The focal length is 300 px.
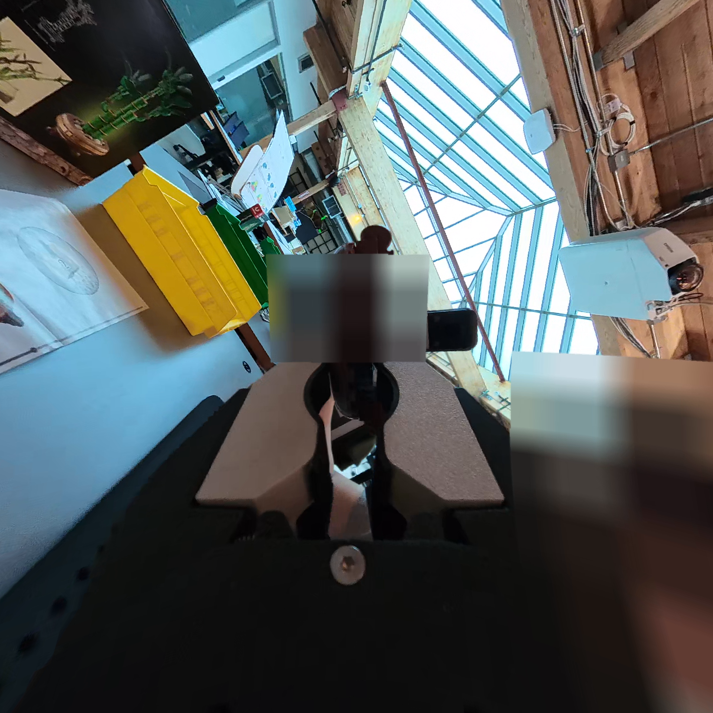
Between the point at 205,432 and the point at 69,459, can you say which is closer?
the point at 205,432

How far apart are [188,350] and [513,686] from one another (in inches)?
23.50

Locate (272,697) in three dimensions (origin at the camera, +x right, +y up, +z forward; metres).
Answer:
(-0.011, -0.043, 0.038)

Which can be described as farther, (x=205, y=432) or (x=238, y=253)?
(x=238, y=253)

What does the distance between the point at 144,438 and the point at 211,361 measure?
263 millimetres

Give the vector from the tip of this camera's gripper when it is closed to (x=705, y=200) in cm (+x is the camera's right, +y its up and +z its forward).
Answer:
(223.6, 98.3, 176.2)

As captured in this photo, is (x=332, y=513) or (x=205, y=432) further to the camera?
(x=332, y=513)

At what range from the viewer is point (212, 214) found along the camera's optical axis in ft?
2.65

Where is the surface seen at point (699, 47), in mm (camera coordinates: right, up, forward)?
(1936, 1741, 1687)

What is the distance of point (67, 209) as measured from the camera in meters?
0.42

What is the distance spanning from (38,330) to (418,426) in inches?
15.47

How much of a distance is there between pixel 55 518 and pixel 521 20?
10.246 ft

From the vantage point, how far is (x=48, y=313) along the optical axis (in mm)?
314

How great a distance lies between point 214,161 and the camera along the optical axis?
4.20m

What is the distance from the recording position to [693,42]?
169.9cm

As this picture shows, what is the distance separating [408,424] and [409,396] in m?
0.01

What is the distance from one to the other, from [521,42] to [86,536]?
312.4 cm

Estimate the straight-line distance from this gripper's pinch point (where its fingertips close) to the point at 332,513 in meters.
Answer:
0.37

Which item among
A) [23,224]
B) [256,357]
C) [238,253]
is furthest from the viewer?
[256,357]

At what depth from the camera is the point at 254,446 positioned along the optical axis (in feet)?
0.25

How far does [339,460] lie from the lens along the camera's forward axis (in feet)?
4.34

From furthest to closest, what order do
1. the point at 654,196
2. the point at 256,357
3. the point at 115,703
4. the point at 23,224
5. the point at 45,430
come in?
the point at 654,196, the point at 256,357, the point at 23,224, the point at 45,430, the point at 115,703

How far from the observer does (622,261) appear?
5.848 feet

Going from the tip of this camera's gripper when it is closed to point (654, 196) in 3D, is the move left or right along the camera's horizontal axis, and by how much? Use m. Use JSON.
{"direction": "right", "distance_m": 2.208}

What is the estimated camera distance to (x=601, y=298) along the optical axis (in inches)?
80.96

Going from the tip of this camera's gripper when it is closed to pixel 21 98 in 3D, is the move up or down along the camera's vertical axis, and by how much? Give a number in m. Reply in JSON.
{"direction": "up", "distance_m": 0.291}

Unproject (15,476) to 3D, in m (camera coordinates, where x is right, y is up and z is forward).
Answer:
(-0.255, -0.090, 0.223)
